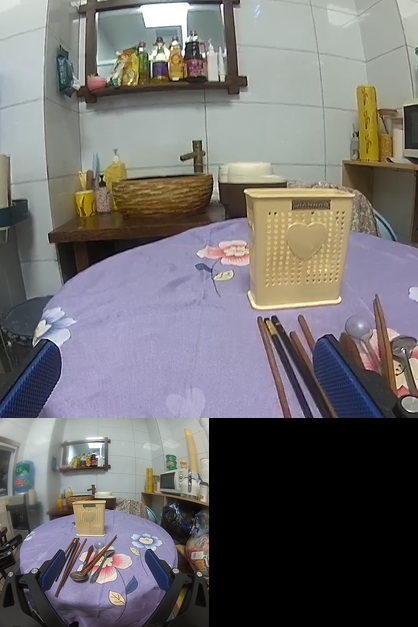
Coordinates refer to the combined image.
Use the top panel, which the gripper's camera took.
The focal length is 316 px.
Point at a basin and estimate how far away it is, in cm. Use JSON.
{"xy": [163, 195], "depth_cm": 102.0}
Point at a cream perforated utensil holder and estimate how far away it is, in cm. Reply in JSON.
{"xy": [299, 246], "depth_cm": 38.2}
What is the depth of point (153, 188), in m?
1.008
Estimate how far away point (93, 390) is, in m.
0.267
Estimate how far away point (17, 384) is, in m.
0.077
